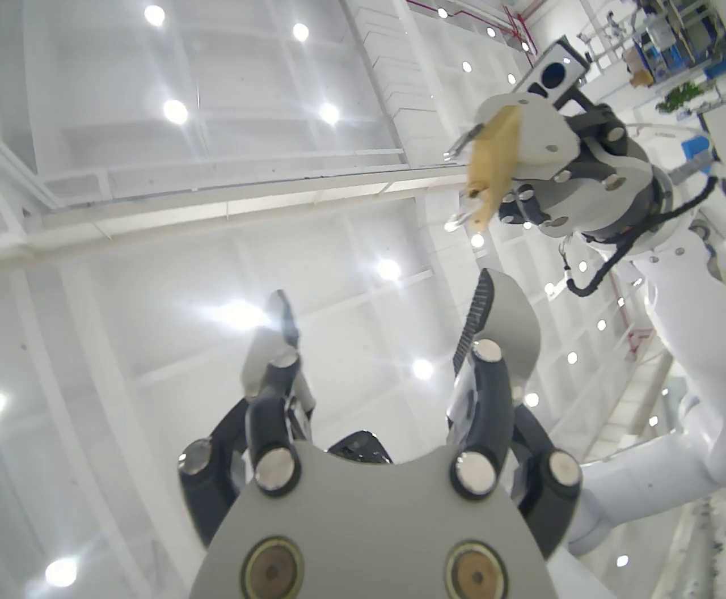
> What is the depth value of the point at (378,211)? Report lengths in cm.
360 centimeters
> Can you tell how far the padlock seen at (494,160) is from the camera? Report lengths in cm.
14 centimeters
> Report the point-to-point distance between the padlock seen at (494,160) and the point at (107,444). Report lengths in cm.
339 centimeters
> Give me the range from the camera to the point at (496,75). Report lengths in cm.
512 centimeters
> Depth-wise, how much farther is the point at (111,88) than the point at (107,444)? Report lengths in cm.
44 centimeters
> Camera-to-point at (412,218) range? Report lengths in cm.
379 centimeters
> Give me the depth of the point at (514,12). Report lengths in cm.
523 centimeters
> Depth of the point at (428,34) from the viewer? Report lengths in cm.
457 centimeters
